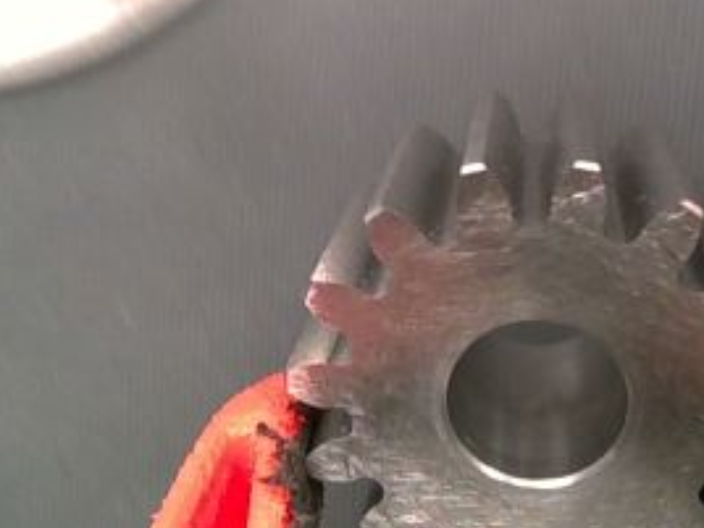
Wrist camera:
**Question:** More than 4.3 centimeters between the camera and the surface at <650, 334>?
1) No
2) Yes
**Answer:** 2

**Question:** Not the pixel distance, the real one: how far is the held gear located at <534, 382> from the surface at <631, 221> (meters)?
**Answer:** 0.020 meters.

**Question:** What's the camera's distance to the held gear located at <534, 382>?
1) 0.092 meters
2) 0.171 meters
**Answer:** 1

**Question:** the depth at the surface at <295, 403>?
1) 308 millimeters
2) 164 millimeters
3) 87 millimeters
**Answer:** 3

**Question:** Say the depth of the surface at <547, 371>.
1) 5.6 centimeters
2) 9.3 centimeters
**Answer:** 2

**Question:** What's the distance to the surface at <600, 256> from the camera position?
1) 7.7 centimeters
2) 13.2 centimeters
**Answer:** 1

